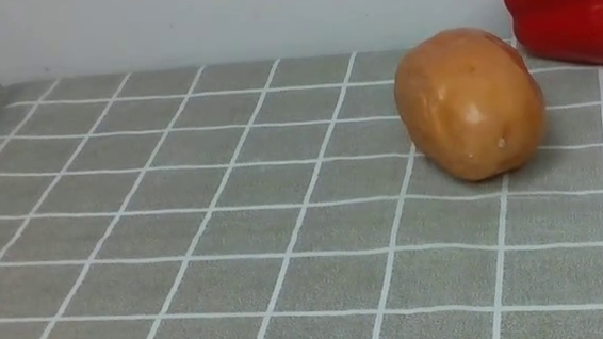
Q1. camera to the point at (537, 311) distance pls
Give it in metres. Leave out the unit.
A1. 0.358

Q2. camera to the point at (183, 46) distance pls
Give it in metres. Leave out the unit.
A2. 0.607

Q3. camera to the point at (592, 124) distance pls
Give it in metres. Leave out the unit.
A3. 0.459

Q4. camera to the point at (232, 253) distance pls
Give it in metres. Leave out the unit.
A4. 0.428

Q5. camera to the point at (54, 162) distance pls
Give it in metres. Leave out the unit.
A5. 0.526

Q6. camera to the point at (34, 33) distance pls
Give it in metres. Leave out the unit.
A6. 0.619

